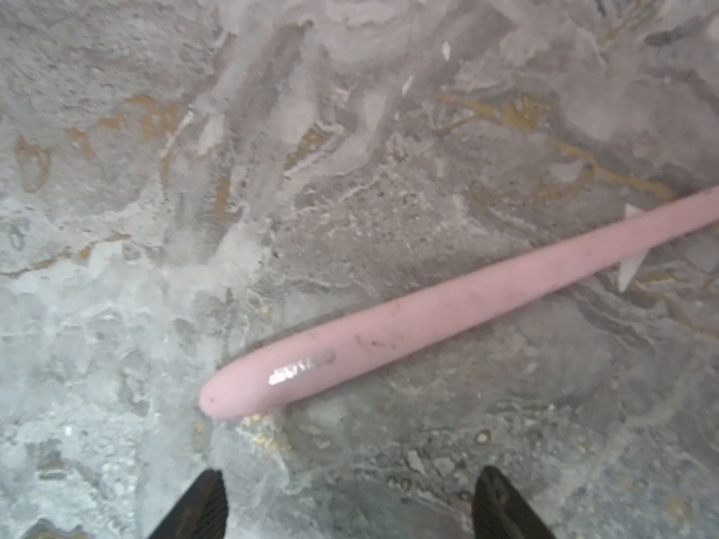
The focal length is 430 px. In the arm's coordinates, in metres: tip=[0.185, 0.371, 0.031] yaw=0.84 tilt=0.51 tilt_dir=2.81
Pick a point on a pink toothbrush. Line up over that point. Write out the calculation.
Pink toothbrush: at (337, 351)
Where the gripper would land: (370, 456)
Offset right in the image ≈ -0.008 m
Offset up in the image ≈ 0.027 m
Image right, in the arm's axes = (cos(yaw), sin(yaw)) = (cos(0.84), sin(0.84)) = (0.667, 0.745)
Image up, in the arm's axes = (-sin(yaw), cos(yaw)) = (-0.745, 0.667)
Move = offset right × image right + offset up × image up = -0.008 × (0.667, 0.745) + 0.027 × (-0.745, 0.667) = (-0.025, 0.012) m
New position = tip + move = (0.185, 0.371) + (-0.025, 0.012) = (0.160, 0.383) m
Length of the move = √((-0.025)² + 0.012²) = 0.028 m
Lined up before moving (within 0.02 m)? 0.028 ≥ 0.02, so no
